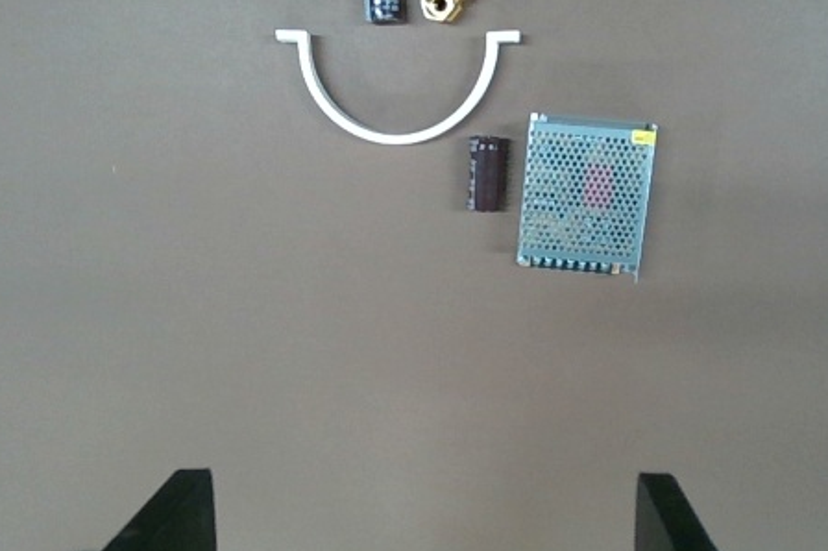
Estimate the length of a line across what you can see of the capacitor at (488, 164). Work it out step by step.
Real span ≈ 6.1 cm
Endpoints: (487, 211), (490, 138)
Apparent span = √((490 - 487)² + (211 - 138)²) = 73 px
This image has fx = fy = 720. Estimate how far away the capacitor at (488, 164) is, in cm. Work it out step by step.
Depth = focal length × real span / apparent span = 720 × 6.1 / 73 = 60.2 cm
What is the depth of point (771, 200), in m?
0.606
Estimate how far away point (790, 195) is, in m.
0.604
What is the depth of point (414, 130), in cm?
61.1
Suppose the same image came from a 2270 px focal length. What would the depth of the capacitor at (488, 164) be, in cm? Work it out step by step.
Depth = focal length × real span / apparent span = 2270 × 6.1 / 73 = 189.7 cm
